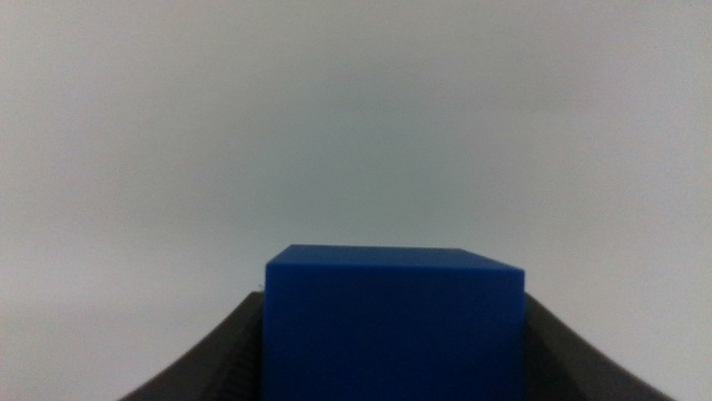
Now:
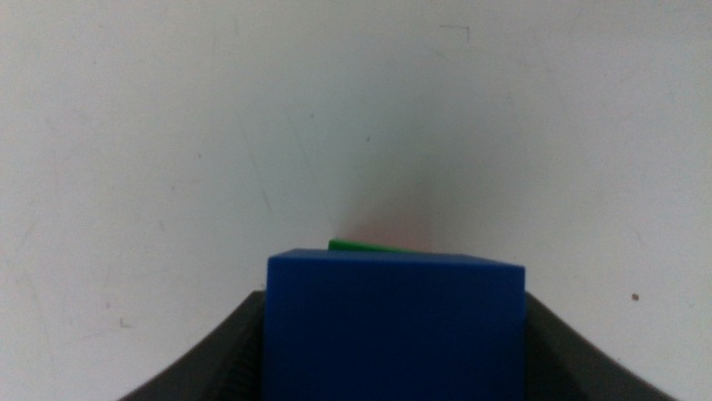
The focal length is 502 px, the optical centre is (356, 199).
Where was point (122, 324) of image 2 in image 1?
out of view
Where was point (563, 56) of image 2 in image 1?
[184, 260]
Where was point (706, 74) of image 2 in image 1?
hidden
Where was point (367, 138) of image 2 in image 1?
out of view
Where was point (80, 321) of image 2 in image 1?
out of view
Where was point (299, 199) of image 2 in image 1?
out of view
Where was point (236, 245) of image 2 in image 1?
out of view
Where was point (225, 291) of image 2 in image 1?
out of view
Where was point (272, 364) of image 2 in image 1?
on the gripper
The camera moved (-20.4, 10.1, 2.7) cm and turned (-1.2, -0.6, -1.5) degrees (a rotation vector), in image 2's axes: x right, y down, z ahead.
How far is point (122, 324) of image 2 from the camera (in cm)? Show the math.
Same point in image 1: out of view, so can't triangulate
Estimated depth ≈ 24.5 cm
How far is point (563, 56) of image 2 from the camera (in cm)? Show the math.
Same point in image 1: (184, 260)
Lens distortion: small
Without the rotation = (184, 260) rotated by (1.2, 0.6, 1.5) degrees = (189, 245)
Shift in x = 189 − 563 = -374 px
Pixels from centre = 189 − 356 = -167 px
Depth = (focal length × move right − pixels from centre × move ahead) / shift = (502 × (-20.4) − (-167) × 2.7) / (-374) = (-10240.8 − (-450.9)) / (-374) = -9789.9 / (-374) = 26.2 cm
